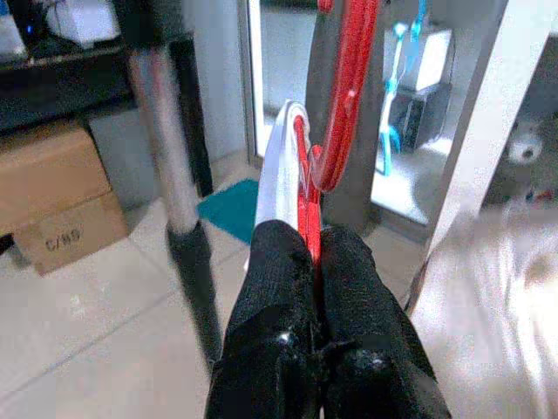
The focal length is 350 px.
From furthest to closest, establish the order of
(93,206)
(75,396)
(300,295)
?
(93,206), (75,396), (300,295)

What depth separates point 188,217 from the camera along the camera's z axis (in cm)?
23.5

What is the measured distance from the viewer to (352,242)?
3.39 inches

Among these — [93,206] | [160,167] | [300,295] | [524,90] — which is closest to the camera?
[300,295]

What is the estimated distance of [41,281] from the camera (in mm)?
1112

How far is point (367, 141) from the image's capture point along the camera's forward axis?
0.970 m

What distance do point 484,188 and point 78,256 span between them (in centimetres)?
118.8

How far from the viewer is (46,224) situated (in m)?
1.074

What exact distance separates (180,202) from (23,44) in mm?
1064

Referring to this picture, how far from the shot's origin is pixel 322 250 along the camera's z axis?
83mm

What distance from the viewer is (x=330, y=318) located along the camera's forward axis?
6.4 centimetres

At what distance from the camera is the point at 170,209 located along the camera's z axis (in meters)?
0.227

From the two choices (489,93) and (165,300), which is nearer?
(489,93)

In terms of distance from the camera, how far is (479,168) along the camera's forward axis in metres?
0.589

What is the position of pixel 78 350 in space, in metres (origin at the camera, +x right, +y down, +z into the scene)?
(-0.533, 0.384, 0.932)

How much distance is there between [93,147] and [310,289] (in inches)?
46.39

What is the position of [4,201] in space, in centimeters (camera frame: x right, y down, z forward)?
(-76.5, -1.2, 98.1)

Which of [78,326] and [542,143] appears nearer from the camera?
[542,143]

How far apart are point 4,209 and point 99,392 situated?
57.3 cm

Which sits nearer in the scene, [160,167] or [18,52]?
[160,167]

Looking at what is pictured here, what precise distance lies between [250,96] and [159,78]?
1.317 metres

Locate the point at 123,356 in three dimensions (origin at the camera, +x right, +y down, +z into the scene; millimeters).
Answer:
(-406, 393, 915)

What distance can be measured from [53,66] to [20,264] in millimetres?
668
